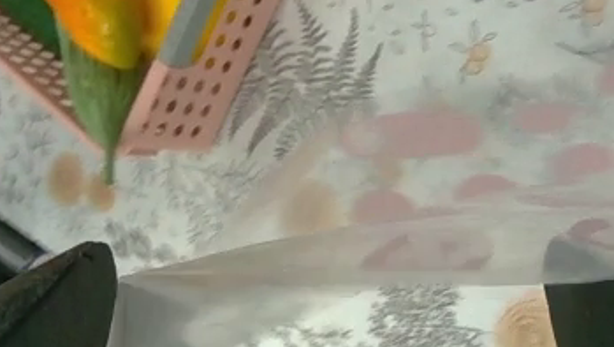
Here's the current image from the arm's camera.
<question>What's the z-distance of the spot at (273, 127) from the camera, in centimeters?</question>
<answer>About 46.0cm</answer>
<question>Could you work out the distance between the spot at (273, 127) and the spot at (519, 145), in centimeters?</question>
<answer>About 15.2cm</answer>
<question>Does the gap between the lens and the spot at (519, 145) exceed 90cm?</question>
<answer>No</answer>
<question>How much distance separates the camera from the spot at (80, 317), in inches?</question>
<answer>About 5.1in</answer>
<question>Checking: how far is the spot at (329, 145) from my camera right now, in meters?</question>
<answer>About 0.438m</answer>
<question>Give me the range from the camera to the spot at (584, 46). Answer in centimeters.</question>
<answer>About 35.9cm</answer>
